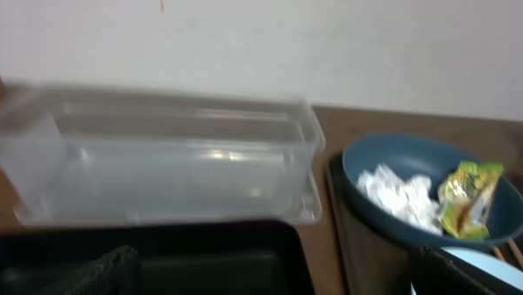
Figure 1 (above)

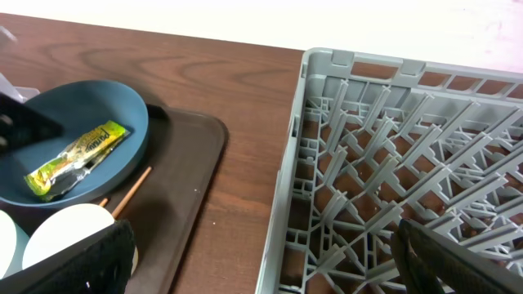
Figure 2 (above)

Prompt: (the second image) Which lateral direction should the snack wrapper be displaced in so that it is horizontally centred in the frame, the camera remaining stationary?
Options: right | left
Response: right

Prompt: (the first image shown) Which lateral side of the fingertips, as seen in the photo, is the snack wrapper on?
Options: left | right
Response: right

